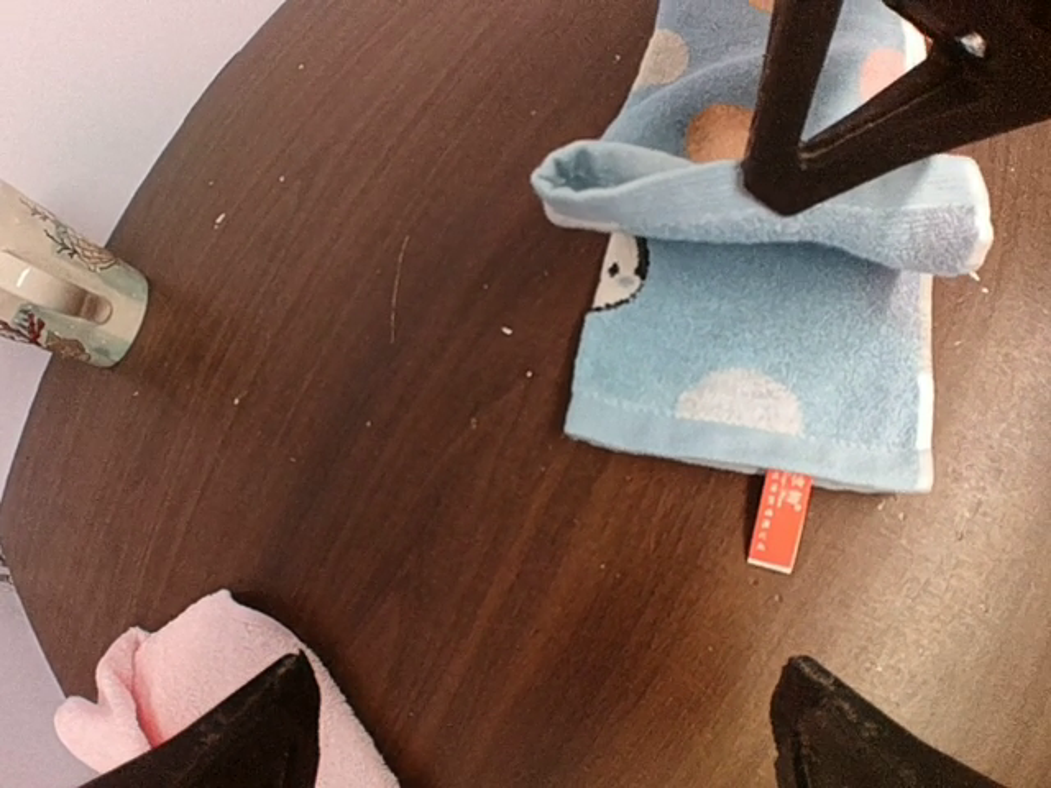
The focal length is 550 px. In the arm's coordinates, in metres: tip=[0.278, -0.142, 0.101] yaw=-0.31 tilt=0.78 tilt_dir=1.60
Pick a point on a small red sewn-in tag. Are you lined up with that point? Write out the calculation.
Small red sewn-in tag: pixel (785, 491)
Spot straight below the gripper: (628, 642)
Gap right in the image ≈ 0.054 m
Gap up in the image ≈ 0.048 m
Image right, in the arm's axes = (cos(yaw), sin(yaw)) = (cos(-0.31), sin(-0.31)) = (0.952, -0.305)
Image up, in the arm's axes = (-sin(yaw), cos(yaw)) = (0.305, 0.952)
Move = gap right × image right + gap up × image up = 0.054 × (0.952, -0.305) + 0.048 × (0.305, 0.952) = (0.066, 0.029) m
Target = tip + move = (0.278, -0.142) + (0.066, 0.029) = (0.344, -0.113) m
Distance to move = √(0.066² + 0.029²) = 0.072 m
Lined up (within 0.02 m)? 0.072 ≥ 0.02, so no
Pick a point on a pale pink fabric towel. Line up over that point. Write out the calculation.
Pale pink fabric towel: pixel (158, 680)
Spot straight below the gripper: (628, 642)
Gap right in the image ≈ -0.222 m
Gap up in the image ≈ -0.045 m
Image right, in the arm's axes = (cos(yaw), sin(yaw)) = (cos(-0.31), sin(-0.31)) = (0.952, -0.305)
Image up, in the arm's axes = (-sin(yaw), cos(yaw)) = (0.305, 0.952)
Move = gap right × image right + gap up × image up = -0.222 × (0.952, -0.305) + (-0.045) × (0.305, 0.952) = (-0.225, 0.025) m
Target = tip + move = (0.278, -0.142) + (-0.225, 0.025) = (0.053, -0.117) m
Distance to move = √((-0.225)² + 0.025²) = 0.226 m
Lined up before moving (within 0.02 m)? 0.226 ≥ 0.02, so no
